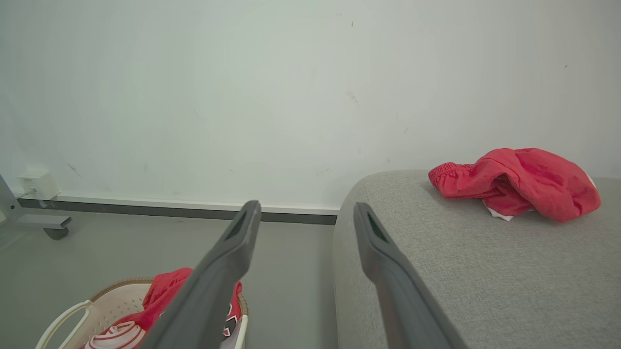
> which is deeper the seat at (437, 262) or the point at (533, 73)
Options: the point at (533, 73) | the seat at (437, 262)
the point at (533, 73)
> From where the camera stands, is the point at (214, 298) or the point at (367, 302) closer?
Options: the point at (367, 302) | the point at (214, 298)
the point at (214, 298)
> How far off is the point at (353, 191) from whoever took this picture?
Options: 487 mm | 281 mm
487 mm
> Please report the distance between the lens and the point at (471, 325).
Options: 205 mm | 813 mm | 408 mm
205 mm
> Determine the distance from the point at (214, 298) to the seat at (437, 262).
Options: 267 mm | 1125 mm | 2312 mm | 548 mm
267 mm
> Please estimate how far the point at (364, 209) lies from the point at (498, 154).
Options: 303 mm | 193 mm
303 mm
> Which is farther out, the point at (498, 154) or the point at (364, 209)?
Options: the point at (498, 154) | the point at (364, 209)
the point at (498, 154)
